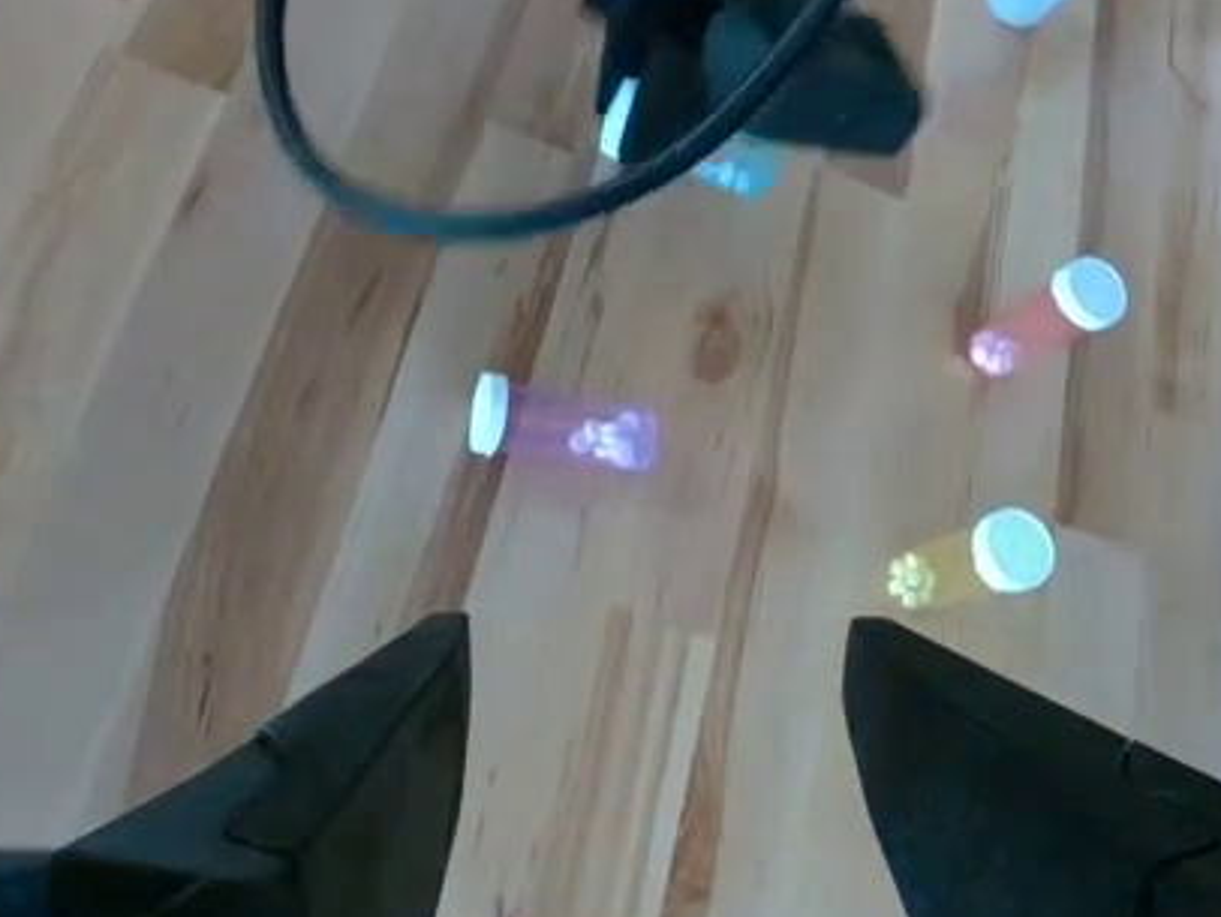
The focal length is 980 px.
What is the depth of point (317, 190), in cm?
34.6
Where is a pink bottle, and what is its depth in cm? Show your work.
Position in the image: (1078, 305)
Edge pixels: (970, 354), (1121, 279)
Size in the image = √((1121 − 970)² + (354 − 279)²) = 169 px
Real size ≈ 6.4 cm
Distance = focal length × real size / size in the image = 980 × 6.4 / 169 = 37.1 cm
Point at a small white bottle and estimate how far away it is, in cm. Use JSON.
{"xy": [744, 166], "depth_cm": 37.0}
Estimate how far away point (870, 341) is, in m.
0.395
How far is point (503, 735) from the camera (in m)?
0.314
